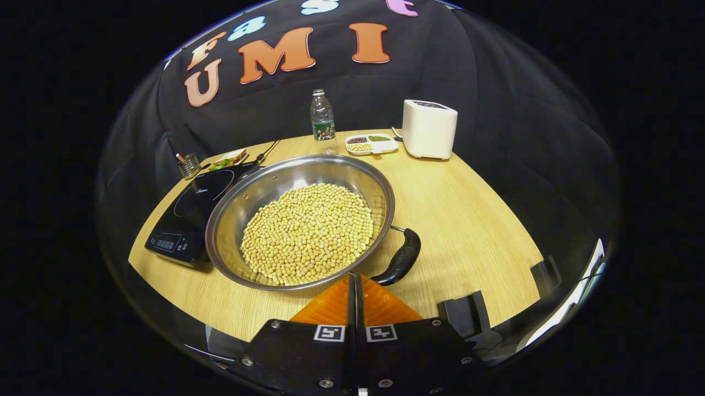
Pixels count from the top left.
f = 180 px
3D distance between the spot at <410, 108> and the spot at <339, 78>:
410 millimetres.
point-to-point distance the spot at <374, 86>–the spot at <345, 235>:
709 millimetres.
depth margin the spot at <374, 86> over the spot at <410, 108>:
212 millimetres.
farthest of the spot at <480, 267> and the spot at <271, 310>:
The spot at <480, 267>.
